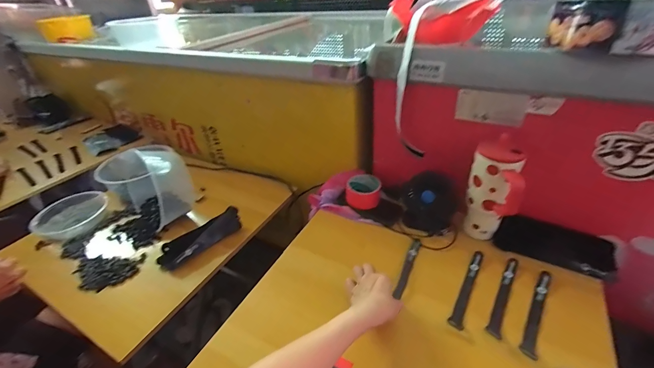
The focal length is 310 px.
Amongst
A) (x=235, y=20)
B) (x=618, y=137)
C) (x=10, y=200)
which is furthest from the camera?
(x=235, y=20)

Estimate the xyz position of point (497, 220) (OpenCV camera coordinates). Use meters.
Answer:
(0.362, 0.077, 0.658)

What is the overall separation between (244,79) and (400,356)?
3.615ft

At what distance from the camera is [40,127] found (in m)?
1.504

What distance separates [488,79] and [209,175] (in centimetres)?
89.9

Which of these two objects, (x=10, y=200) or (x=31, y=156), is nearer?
(x=10, y=200)

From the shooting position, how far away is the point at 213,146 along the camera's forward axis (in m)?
1.192

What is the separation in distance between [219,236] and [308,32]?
179.1 cm

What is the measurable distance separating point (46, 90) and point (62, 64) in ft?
1.433

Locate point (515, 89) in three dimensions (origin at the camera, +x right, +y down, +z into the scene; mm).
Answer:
(365, -183, 598)

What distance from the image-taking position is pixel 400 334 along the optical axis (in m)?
0.523

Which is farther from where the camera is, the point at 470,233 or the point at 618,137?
the point at 470,233

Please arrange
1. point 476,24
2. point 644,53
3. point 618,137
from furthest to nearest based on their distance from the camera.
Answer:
point 476,24
point 618,137
point 644,53

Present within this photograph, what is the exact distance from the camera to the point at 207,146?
1.180 metres

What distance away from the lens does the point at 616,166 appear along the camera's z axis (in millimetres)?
561

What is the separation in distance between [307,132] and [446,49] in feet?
2.925

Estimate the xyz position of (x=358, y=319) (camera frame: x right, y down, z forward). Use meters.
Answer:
(0.047, 0.201, 0.457)

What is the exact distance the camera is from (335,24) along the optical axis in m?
2.330

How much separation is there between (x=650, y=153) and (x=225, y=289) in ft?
4.250

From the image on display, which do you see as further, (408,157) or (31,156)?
(31,156)

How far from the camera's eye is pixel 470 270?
627 millimetres

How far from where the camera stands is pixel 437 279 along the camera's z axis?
0.614m

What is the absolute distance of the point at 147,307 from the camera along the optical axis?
2.369ft
